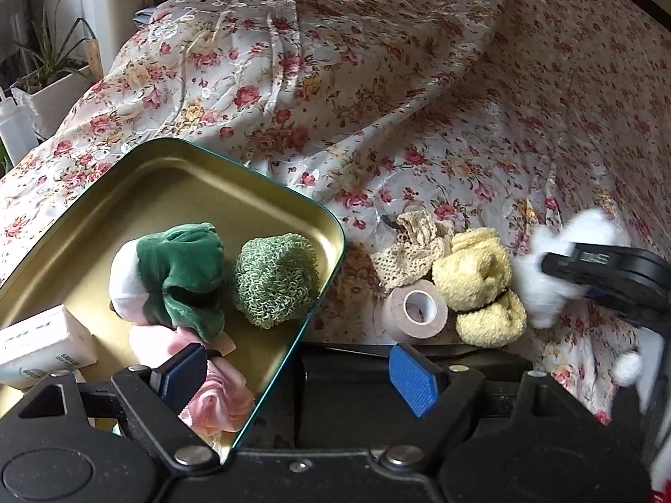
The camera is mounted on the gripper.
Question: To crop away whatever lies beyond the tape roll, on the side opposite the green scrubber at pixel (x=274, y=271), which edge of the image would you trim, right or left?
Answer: Right

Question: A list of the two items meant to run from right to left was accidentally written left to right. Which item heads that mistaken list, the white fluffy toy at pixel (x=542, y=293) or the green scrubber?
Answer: The green scrubber

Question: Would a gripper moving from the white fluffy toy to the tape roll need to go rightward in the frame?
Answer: No

